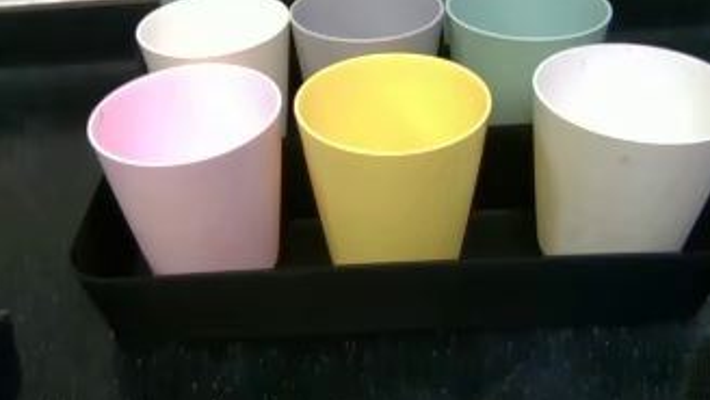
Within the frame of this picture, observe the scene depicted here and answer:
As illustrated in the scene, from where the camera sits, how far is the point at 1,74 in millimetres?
493

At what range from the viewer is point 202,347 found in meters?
0.29

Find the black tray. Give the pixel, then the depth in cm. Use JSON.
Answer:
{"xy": [408, 292], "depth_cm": 27.5}

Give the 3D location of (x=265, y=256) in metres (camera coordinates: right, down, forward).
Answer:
(-0.037, 0.023, 0.290)

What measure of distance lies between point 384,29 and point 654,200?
167 millimetres

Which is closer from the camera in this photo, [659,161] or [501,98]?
[659,161]

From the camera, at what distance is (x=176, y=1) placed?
384 mm

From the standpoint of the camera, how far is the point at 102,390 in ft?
0.92

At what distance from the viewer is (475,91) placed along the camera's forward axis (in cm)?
27.2

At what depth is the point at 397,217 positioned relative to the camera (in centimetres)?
25.7

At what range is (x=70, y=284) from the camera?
32.5cm

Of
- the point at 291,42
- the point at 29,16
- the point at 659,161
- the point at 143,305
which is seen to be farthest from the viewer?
the point at 29,16

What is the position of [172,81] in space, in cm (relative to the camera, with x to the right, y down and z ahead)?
(-7.9, -5.1, 29.4)

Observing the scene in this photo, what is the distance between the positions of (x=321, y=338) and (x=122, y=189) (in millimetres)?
103

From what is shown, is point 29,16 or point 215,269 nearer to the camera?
point 215,269

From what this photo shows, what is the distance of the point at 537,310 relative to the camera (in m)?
0.28

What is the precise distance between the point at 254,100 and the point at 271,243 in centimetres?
6.0

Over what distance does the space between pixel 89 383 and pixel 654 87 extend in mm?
256
